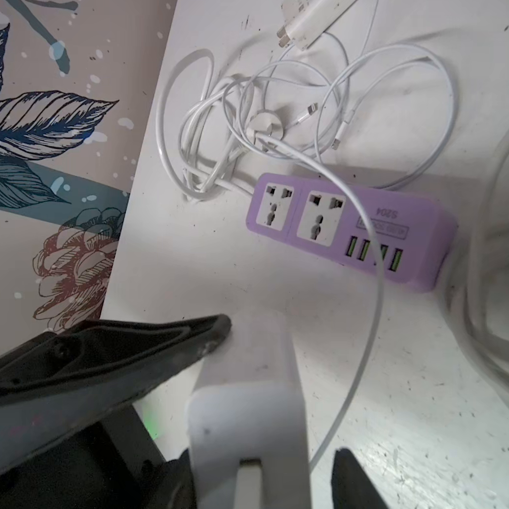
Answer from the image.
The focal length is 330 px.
Sweeping the purple power strip at <348, 229> farther from the white USB plug at <249, 495>: fingers go on which side of the purple power strip at <348, 229>, right or left, in the camera view?
Answer:
left
If the photo were a map with north at the top, would the white USB plug at <249, 495> be north of the purple power strip at <348, 229>?
Answer:
no
If the camera fired its flash, would the purple power strip at <348, 229> catch more of that light than the white USB plug at <249, 495>?
Answer:
no
If this image loads line by line from the bottom up, which of the purple power strip at <348, 229> or the white USB plug at <249, 495> appears on screen first?
Answer:
the white USB plug
If every pixel's y is replaced by the image height minus y, which side of the white USB plug at <249, 495> does the purple power strip at <348, 229> land on, right or left?
Answer:
right
